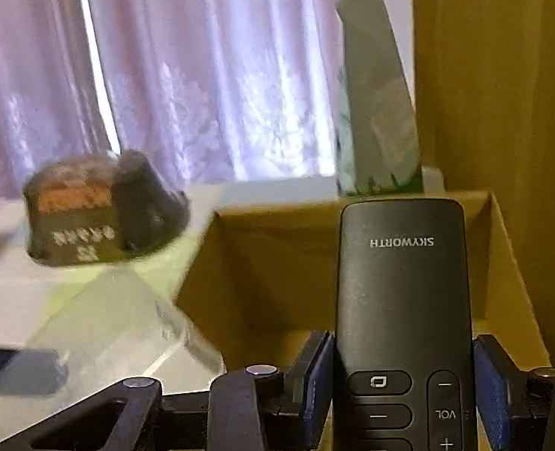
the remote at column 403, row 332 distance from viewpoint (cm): 14.3
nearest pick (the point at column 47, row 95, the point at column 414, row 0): point at column 414, row 0
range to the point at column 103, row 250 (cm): 61.4
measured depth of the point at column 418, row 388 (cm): 13.4
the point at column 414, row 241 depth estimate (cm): 15.6
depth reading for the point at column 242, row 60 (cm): 149.8
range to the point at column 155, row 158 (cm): 166.8
